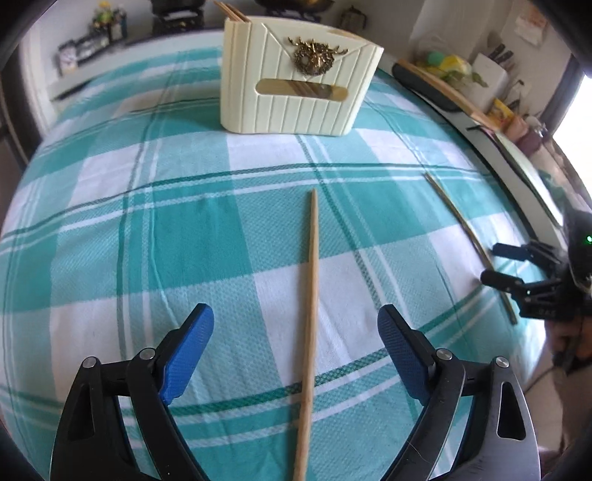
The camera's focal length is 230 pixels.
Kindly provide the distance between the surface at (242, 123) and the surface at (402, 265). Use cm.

approximately 20.6 cm

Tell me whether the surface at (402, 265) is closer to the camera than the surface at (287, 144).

yep

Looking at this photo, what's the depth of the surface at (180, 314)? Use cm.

approximately 12.5 cm

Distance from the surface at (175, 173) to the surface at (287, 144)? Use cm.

approximately 11.7 cm

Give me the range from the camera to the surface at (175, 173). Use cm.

approximately 17.9 cm

